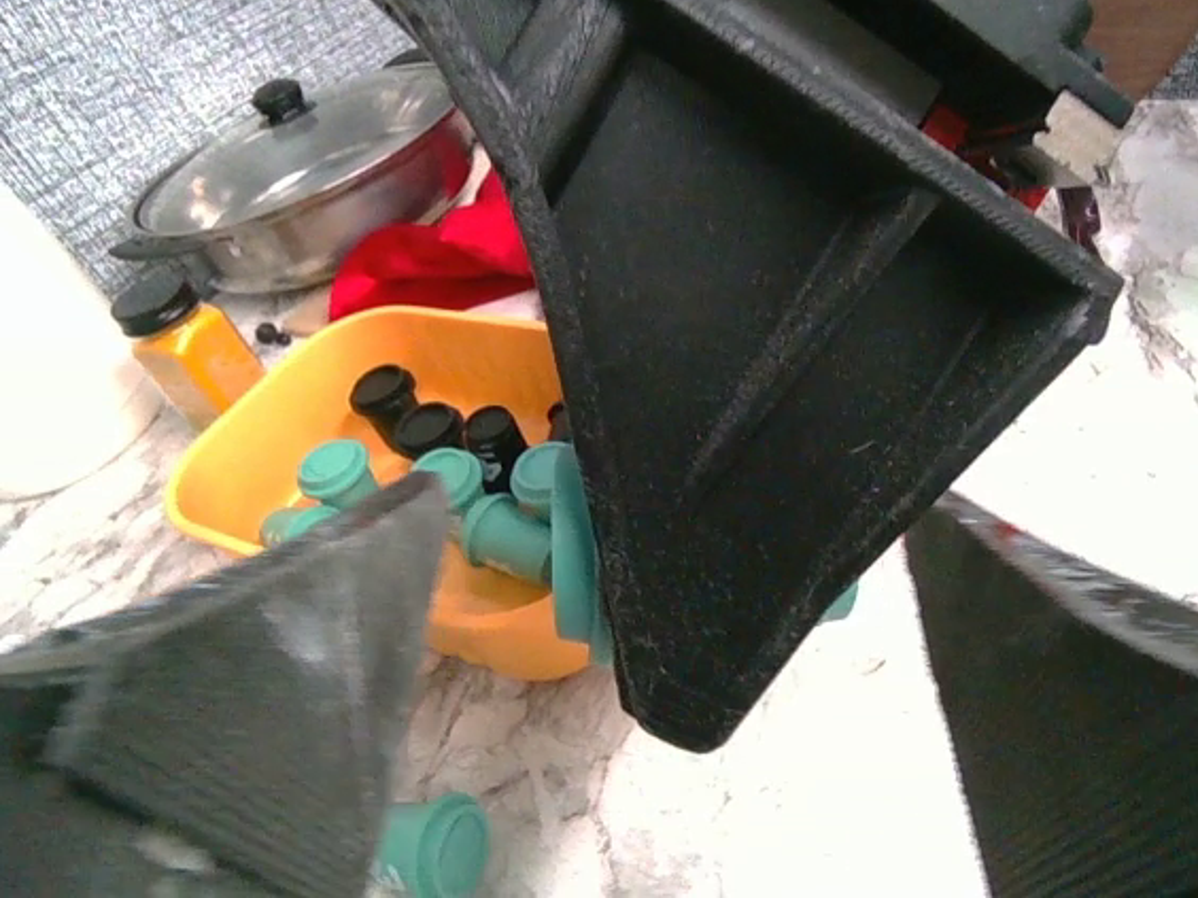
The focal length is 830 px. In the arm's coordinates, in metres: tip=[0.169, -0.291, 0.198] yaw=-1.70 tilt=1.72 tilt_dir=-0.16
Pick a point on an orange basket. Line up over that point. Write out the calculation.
Orange basket: at (470, 361)
Where the gripper would land: (644, 491)
Offset right in the image ≈ -0.143 m
Offset up in the image ≈ 0.257 m
Image right, in the arm's axes = (cos(yaw), sin(yaw)) = (cos(-1.70), sin(-1.70)) = (-0.129, -0.992)
Image up, in the arm's axes = (-sin(yaw), cos(yaw)) = (0.992, -0.129)
Move = offset right · image right + offset up · image up = -0.143 · (-0.129, -0.992) + 0.257 · (0.992, -0.129) = (0.273, 0.109) m
Target = tip + move = (0.169, -0.291) + (0.273, 0.109) = (0.442, -0.182) m
Length of the move = √(0.273² + 0.109²) = 0.294 m
Lined up to begin with (within 0.02 m)? 0.294 ≥ 0.02, so no
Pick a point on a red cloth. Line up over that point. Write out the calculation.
Red cloth: at (459, 262)
Where the gripper would land: (644, 491)
Offset right in the image ≈ -0.177 m
Offset up in the image ≈ 0.378 m
Image right, in the arm's axes = (cos(yaw), sin(yaw)) = (cos(-1.70), sin(-1.70)) = (-0.129, -0.992)
Image up, in the arm's axes = (-sin(yaw), cos(yaw)) = (0.992, -0.129)
Move = offset right · image right + offset up · image up = -0.177 · (-0.129, -0.992) + 0.378 · (0.992, -0.129) = (0.398, 0.127) m
Target = tip + move = (0.169, -0.291) + (0.398, 0.127) = (0.567, -0.164) m
Length of the move = √(0.398² + 0.127²) = 0.418 m
Lined up to begin with (within 0.02 m)? 0.418 ≥ 0.02, so no
